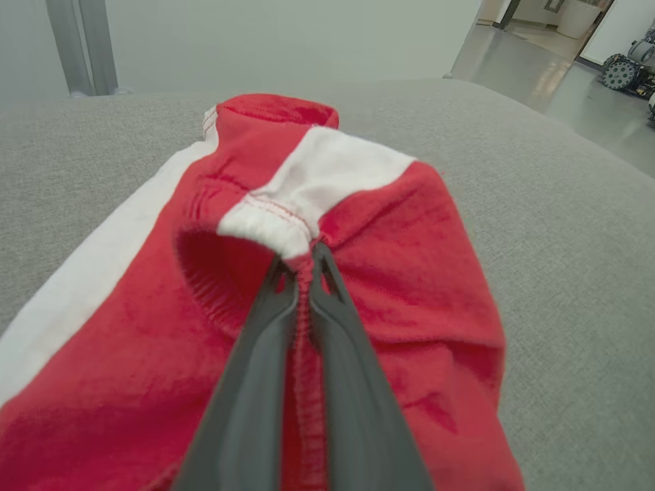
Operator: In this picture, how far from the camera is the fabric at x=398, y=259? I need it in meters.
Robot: 0.109 m
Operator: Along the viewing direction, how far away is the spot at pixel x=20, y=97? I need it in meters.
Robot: 0.437 m
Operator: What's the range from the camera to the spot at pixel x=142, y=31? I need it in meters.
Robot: 0.483 m
